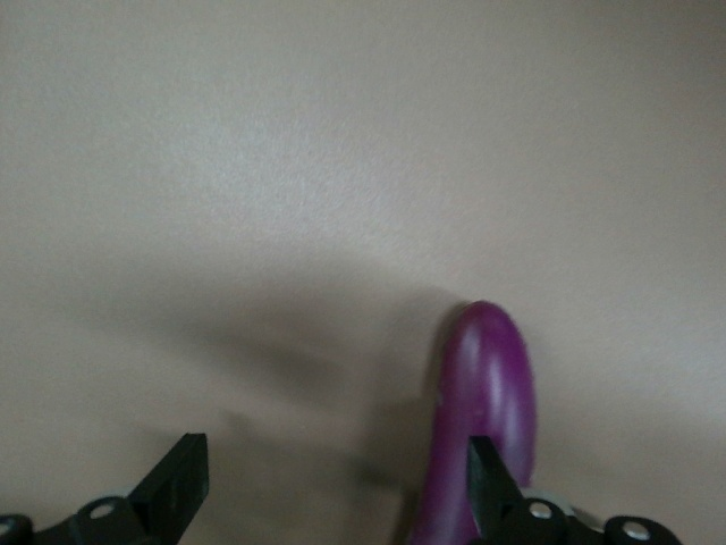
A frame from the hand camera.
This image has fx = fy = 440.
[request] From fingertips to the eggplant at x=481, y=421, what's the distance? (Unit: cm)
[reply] 5.4
